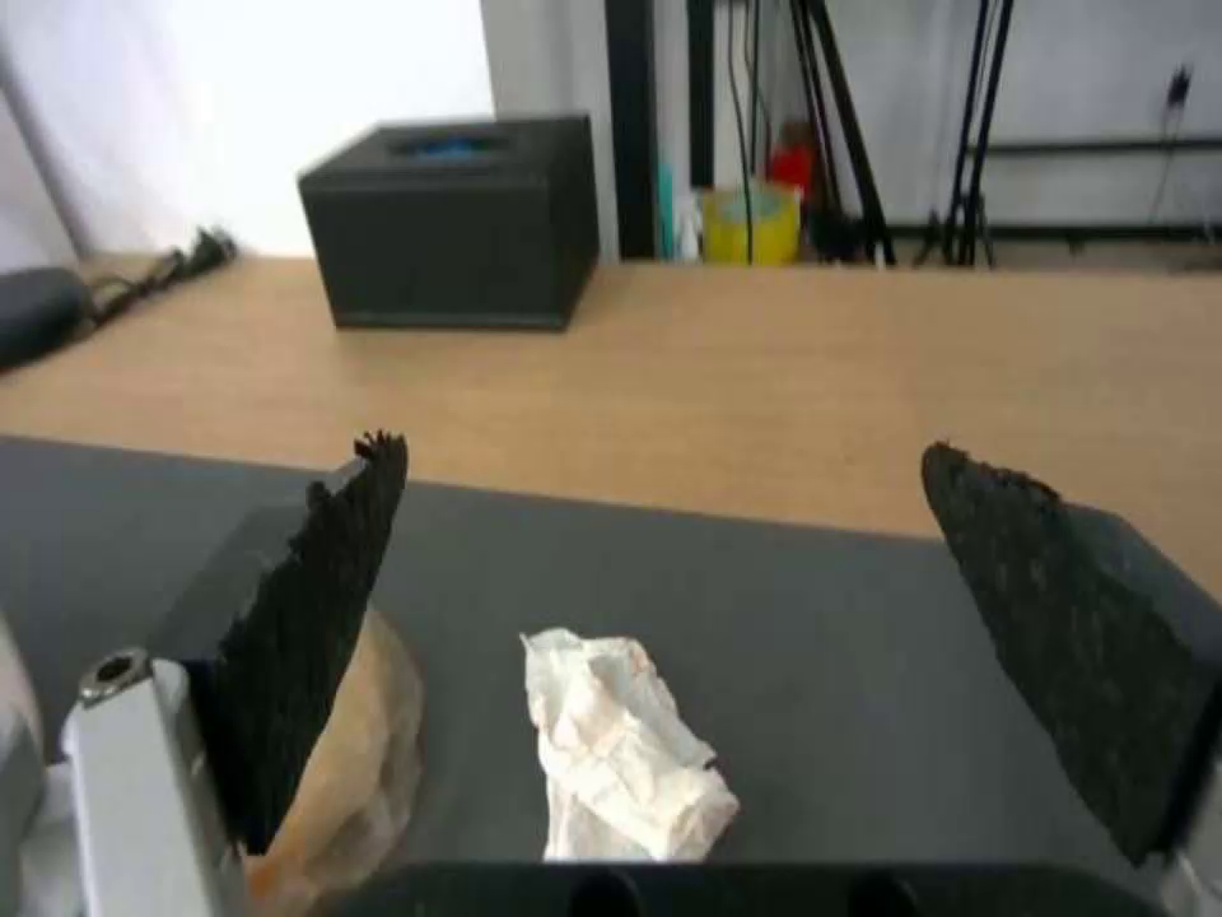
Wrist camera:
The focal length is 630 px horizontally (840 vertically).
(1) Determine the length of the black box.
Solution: I'd put the black box at 22.2 centimeters.
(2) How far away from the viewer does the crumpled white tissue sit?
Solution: About 21.2 centimeters.
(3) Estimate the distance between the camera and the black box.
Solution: That's 44.1 centimeters.
